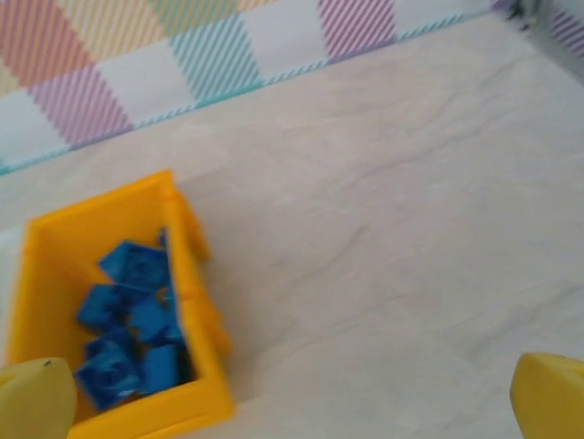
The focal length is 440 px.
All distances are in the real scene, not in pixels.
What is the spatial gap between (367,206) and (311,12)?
26.5 centimetres

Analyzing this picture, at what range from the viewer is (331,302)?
12.72 inches

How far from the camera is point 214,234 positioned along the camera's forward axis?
39.2 centimetres

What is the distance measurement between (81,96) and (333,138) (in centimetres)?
31.0

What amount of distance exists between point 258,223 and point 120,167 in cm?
20.1

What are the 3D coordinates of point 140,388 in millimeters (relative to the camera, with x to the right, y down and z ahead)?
(-96, 107, 277)

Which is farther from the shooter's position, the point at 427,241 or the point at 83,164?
the point at 83,164

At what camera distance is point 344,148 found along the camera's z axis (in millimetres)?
425

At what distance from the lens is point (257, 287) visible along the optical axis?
13.63 inches

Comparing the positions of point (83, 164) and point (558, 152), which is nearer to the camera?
point (558, 152)

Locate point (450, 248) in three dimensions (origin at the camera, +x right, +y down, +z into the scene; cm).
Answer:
(11.8, 2.1, 33.0)

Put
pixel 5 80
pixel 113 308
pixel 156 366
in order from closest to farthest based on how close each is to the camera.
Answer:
pixel 156 366 < pixel 113 308 < pixel 5 80

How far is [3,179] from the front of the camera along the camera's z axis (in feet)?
1.721

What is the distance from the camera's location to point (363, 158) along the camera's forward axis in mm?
411

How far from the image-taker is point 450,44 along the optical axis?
0.495m

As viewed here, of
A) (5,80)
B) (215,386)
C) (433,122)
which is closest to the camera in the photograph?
(215,386)

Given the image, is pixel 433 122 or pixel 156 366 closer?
pixel 156 366

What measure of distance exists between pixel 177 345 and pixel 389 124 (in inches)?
11.16

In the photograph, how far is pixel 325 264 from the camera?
34.6 centimetres

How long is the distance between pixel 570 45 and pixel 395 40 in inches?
7.89

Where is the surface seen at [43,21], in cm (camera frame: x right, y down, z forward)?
(-26.1, -20.7, 44.9)

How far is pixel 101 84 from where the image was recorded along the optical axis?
0.510m

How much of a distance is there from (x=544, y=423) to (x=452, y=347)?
0.211 m
